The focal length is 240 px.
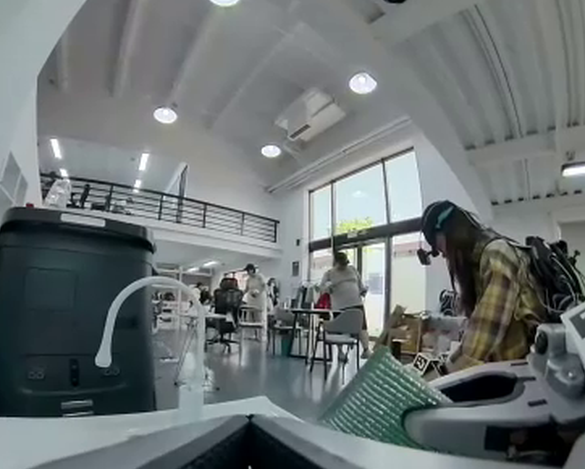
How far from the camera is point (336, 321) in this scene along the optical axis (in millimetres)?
2577

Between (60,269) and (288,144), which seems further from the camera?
(288,144)

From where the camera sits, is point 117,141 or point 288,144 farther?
point 288,144

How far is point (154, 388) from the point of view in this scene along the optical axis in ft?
2.175

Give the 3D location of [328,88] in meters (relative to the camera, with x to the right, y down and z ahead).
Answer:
(0.842, -3.156, 5.182)

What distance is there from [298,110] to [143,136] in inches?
141.70

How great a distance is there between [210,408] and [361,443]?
62.5 centimetres

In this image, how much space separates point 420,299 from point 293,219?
164.70 inches

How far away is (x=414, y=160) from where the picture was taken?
17.378 feet

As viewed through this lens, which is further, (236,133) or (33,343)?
(236,133)

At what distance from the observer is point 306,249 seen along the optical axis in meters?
6.845

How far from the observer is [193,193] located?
20.063ft

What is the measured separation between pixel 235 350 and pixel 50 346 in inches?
140.22

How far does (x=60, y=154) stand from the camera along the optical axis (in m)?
4.034

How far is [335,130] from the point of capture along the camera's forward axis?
617.6 cm

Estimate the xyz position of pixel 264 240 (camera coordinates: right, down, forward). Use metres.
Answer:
(-0.836, 0.156, 7.337)

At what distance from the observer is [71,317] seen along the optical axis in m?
0.498
